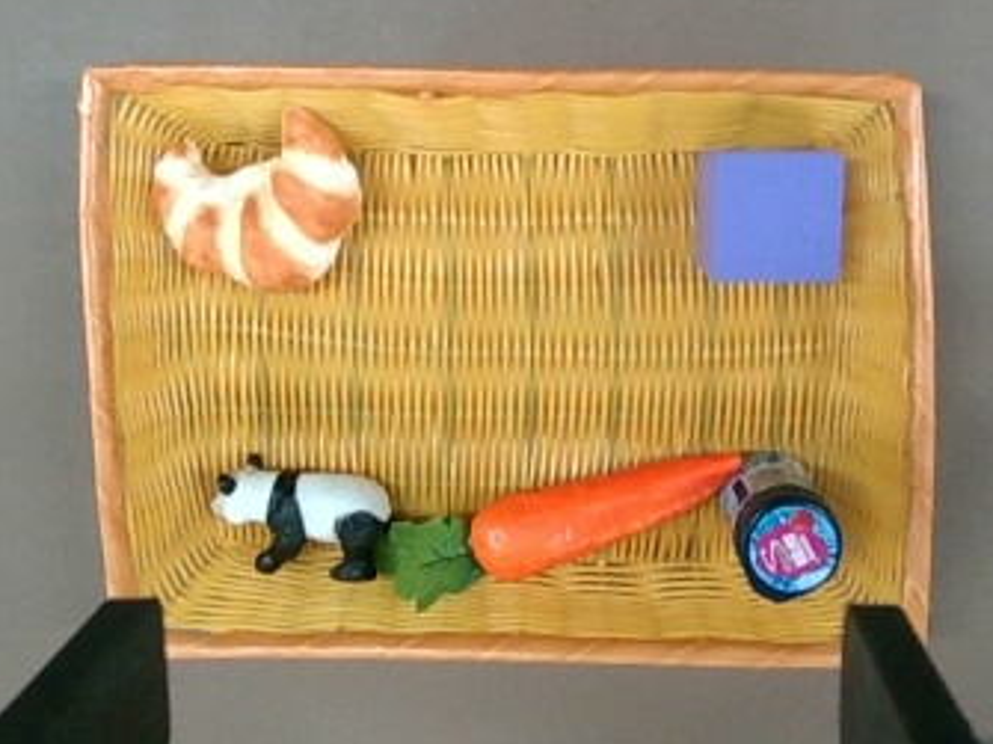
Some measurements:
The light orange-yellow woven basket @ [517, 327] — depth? 0.603 metres
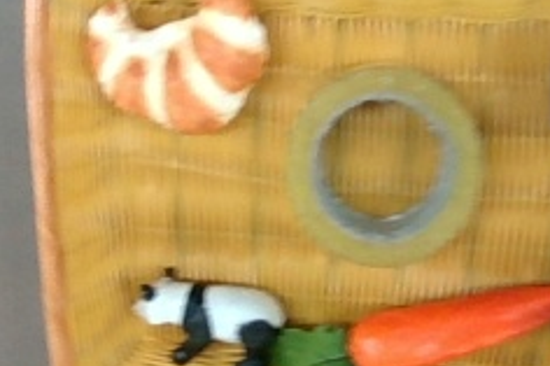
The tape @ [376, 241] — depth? 0.517 metres
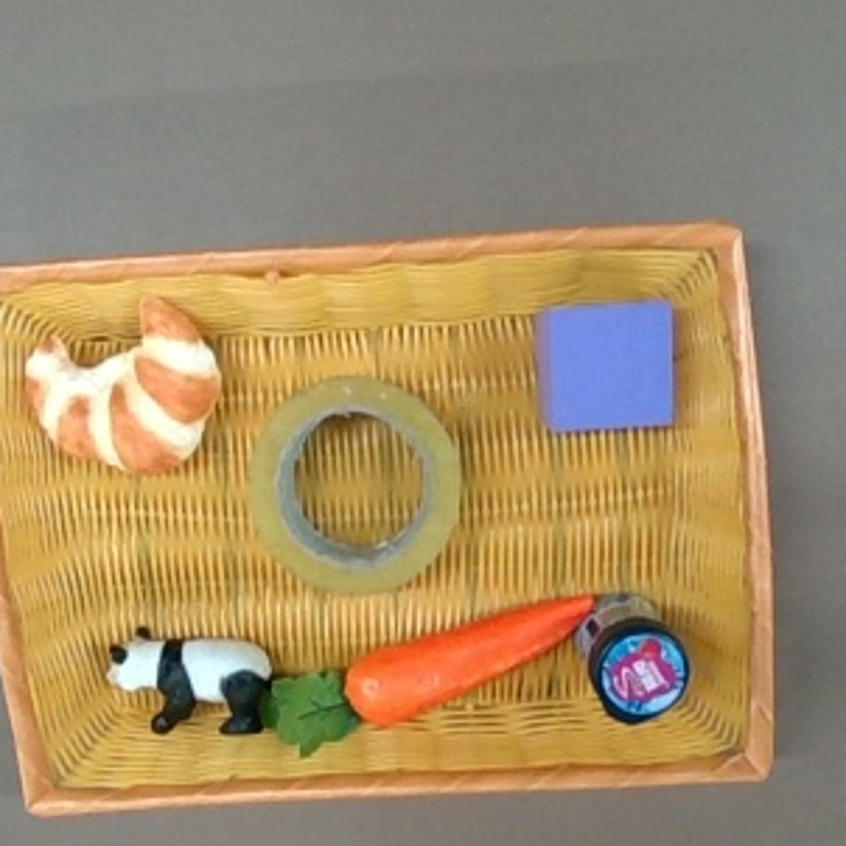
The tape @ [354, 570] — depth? 0.572 metres
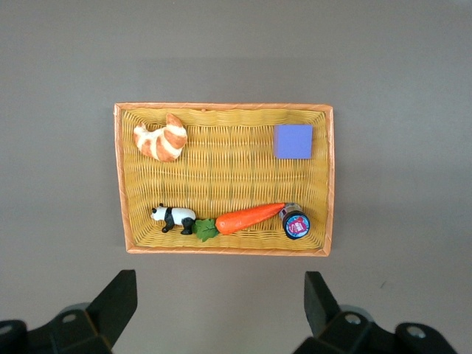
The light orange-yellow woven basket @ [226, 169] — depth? 0.586 metres
